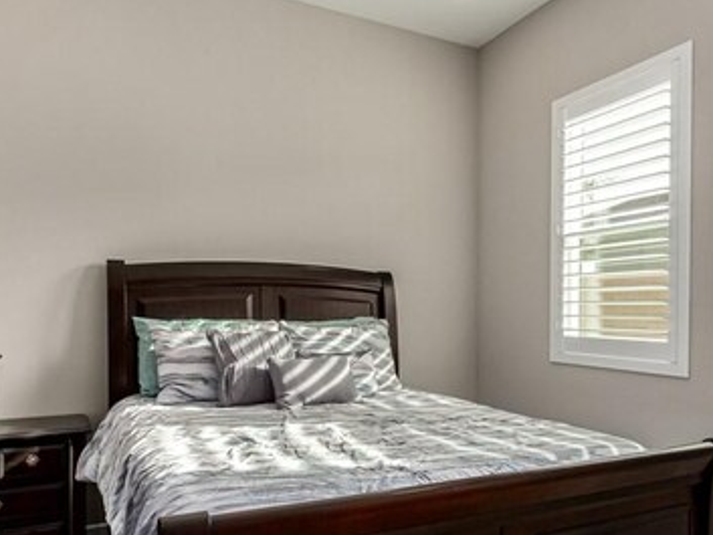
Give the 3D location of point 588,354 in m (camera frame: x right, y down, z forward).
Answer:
(1.29, 0.48, 3.37)

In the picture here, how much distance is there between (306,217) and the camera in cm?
396

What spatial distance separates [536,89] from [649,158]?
1.08 meters

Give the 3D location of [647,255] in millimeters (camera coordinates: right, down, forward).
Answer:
(1453, -59, 3041)

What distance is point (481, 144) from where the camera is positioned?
14.7ft

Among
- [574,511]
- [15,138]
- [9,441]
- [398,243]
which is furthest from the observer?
[398,243]

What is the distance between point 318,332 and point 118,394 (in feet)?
3.46

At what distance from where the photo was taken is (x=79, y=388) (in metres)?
3.40

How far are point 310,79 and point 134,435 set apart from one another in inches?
97.4

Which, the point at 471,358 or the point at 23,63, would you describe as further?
the point at 471,358

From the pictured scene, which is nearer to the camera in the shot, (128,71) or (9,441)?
(9,441)

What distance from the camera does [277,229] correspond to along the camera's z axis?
153 inches

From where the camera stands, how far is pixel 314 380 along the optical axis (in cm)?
288

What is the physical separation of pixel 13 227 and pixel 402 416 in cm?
218

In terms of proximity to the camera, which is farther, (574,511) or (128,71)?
(128,71)

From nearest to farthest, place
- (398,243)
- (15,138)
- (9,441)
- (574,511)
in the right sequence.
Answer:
1. (574,511)
2. (9,441)
3. (15,138)
4. (398,243)

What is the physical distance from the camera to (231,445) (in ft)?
6.74

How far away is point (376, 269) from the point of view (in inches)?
163

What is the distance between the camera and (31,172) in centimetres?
338

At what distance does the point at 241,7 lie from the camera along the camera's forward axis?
3870 millimetres

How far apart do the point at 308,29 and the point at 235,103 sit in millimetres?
691

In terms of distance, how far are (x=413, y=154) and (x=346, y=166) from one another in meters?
0.51

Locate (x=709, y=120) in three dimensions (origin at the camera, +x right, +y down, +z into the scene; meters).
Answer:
(1.58, -0.65, 2.72)
